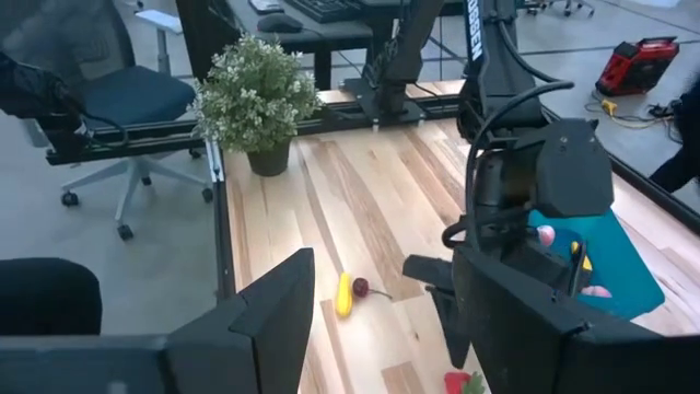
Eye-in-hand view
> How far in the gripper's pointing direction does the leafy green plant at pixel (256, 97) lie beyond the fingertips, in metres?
0.396 m
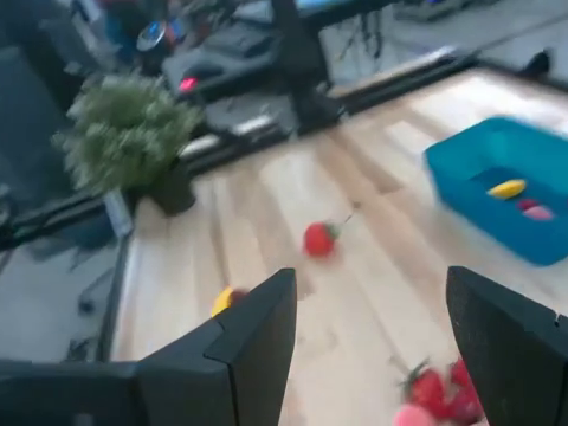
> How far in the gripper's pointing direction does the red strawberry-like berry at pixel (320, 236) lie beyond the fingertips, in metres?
0.313 m
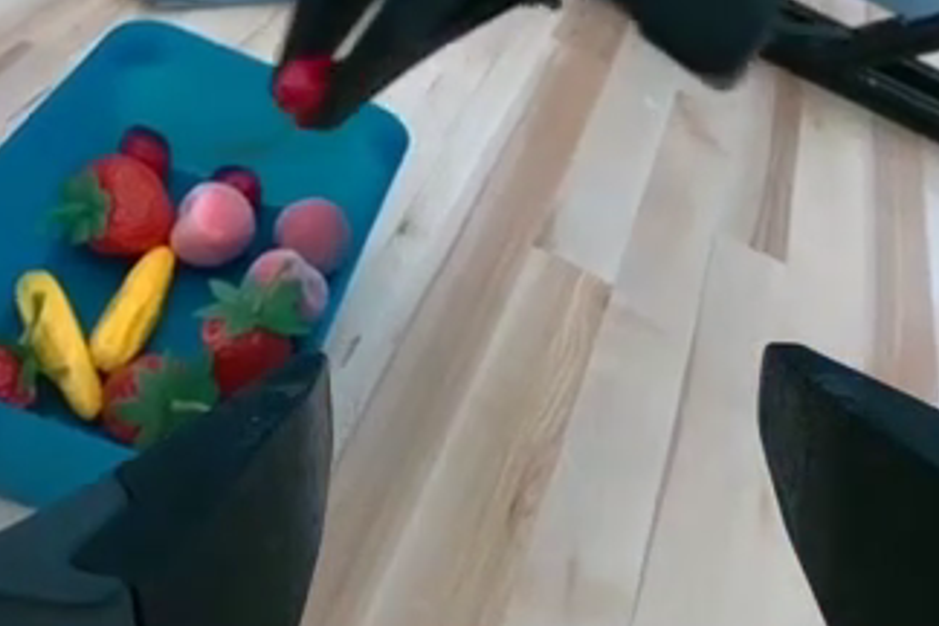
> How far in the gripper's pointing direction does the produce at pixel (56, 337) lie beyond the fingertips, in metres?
0.196 m
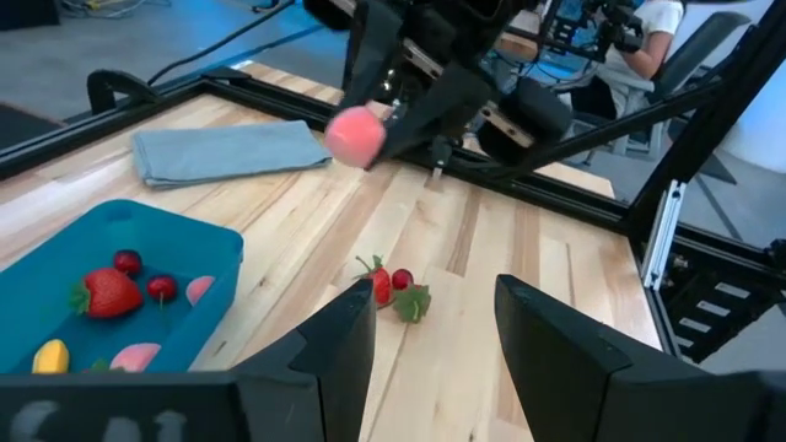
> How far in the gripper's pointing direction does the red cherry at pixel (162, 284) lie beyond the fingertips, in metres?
0.201 m
